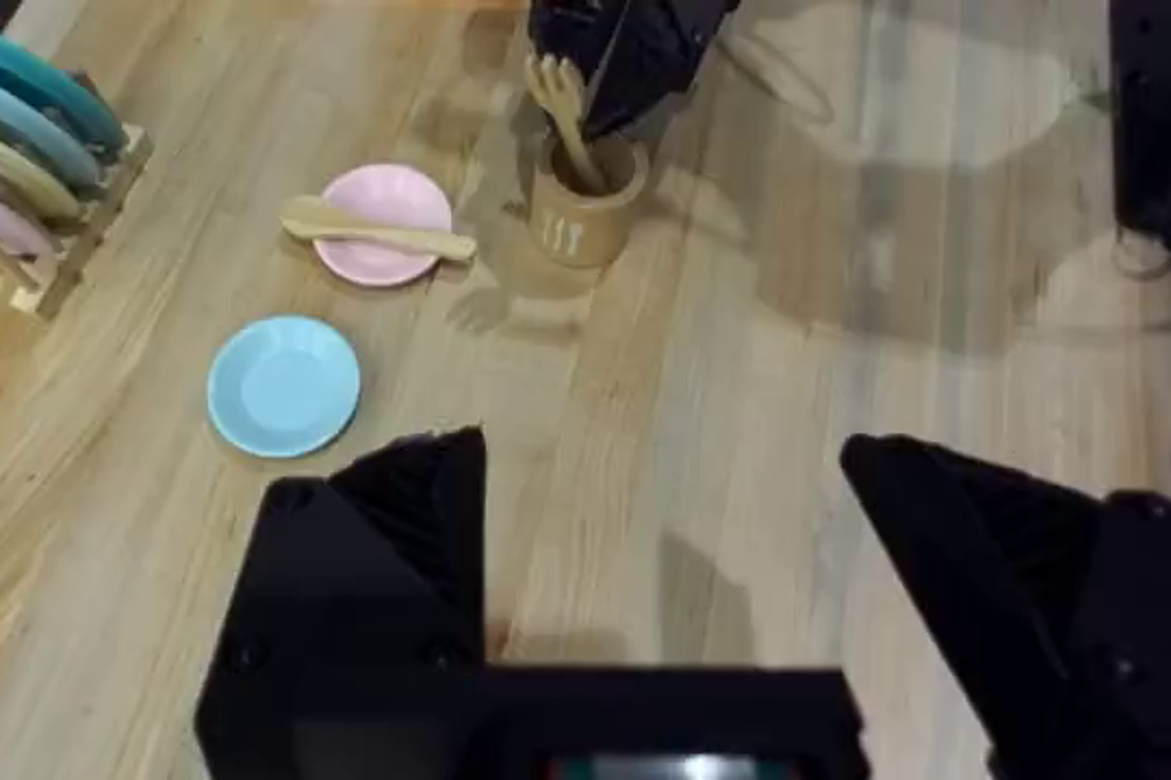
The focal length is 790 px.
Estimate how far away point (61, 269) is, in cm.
43.1
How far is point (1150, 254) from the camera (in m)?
0.46
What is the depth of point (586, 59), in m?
0.38
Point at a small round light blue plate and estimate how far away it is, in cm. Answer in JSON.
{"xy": [285, 371], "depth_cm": 41.9}
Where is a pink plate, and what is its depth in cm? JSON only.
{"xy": [391, 193], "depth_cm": 45.6}
